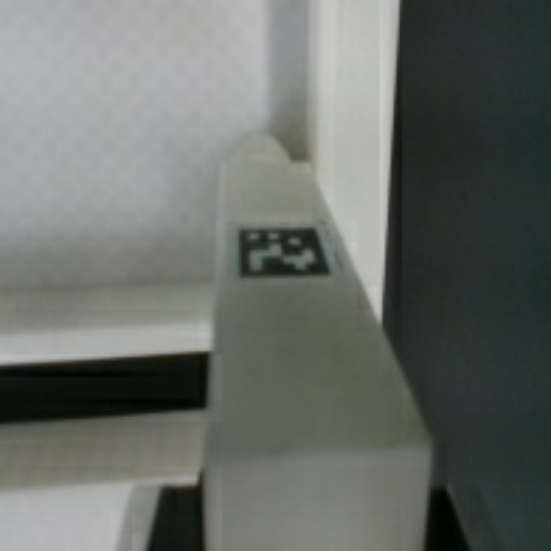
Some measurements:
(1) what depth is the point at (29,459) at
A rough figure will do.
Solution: 7 in.
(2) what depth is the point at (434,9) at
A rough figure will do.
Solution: 7 in.
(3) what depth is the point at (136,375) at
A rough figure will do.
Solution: 8 in.
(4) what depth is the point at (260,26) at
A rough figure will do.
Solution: 7 in.
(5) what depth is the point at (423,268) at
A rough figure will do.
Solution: 8 in.
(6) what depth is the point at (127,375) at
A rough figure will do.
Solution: 8 in.
